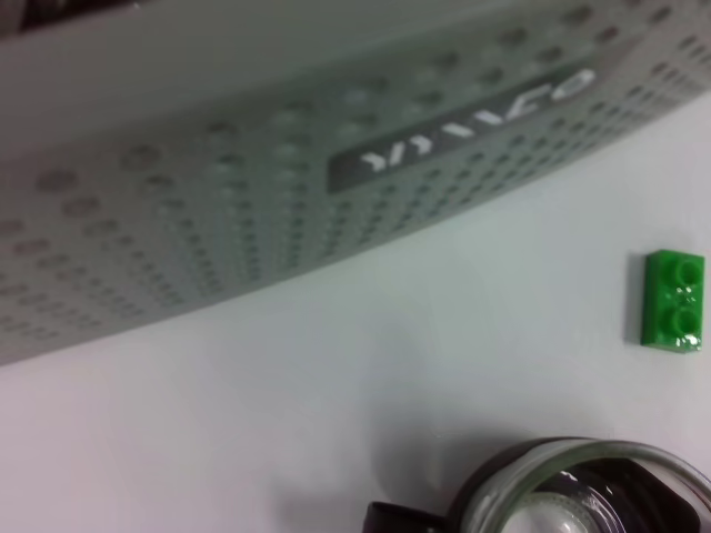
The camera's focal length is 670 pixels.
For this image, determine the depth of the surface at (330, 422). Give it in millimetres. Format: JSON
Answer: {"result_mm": 217}
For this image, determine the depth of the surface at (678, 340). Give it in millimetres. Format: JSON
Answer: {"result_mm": 224}
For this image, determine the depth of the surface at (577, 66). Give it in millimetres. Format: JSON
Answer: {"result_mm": 116}
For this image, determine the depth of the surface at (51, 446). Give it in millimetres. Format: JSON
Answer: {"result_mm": 207}
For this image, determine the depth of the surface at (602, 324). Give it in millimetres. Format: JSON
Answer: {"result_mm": 233}
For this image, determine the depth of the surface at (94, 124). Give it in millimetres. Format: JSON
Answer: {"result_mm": 70}
